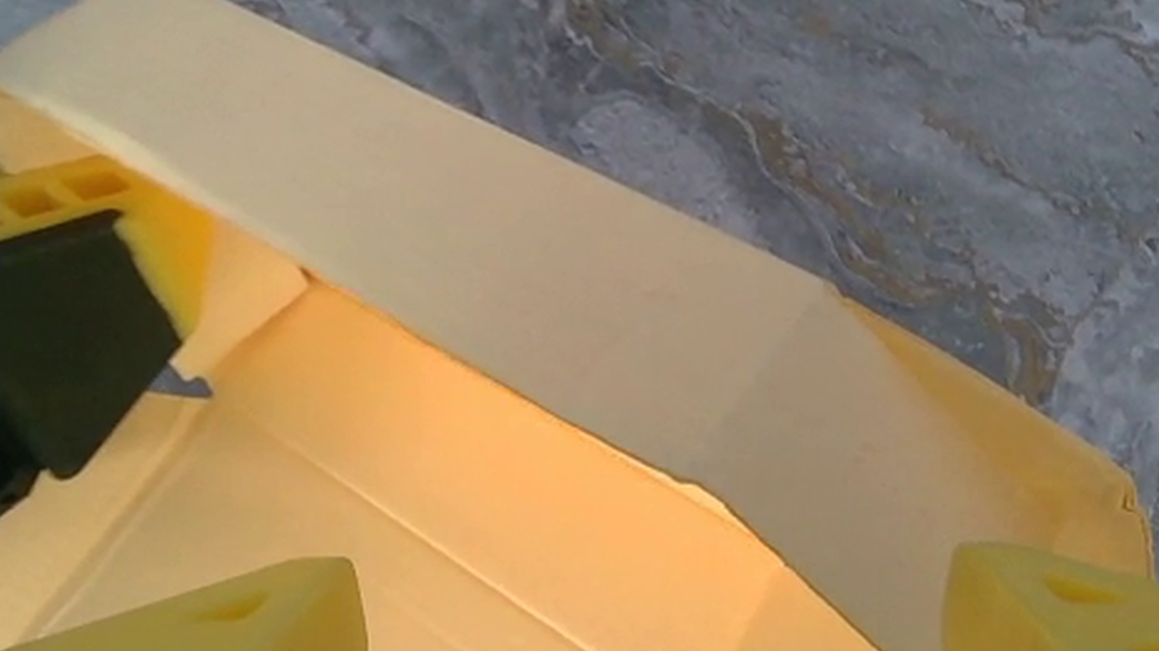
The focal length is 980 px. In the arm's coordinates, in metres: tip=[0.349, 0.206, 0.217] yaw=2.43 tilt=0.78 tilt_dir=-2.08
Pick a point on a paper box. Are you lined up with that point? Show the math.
Paper box: at (720, 413)
Going straight down, the gripper lands at: (760, 573)
Error right in the picture ≈ 0.004 m
Error up in the picture ≈ 0.022 m
Picture right, in the arm's axes = (cos(yaw), sin(yaw)) = (cos(2.43), sin(2.43)) = (-0.757, 0.653)
Picture up, in the arm's axes = (-sin(yaw), cos(yaw)) = (-0.653, -0.757)
Move = error right × picture right + error up × picture up = 0.004 × (-0.757, 0.653) + 0.022 × (-0.653, -0.757) = (-0.017, -0.014) m
Goal = tip + move = (0.349, 0.206) + (-0.017, -0.014) = (0.332, 0.192) m
Distance to move = √((-0.017)² + (-0.014)²) = 0.022 m
Lined up (within 0.02 m)? 0.022 ≥ 0.02, so no
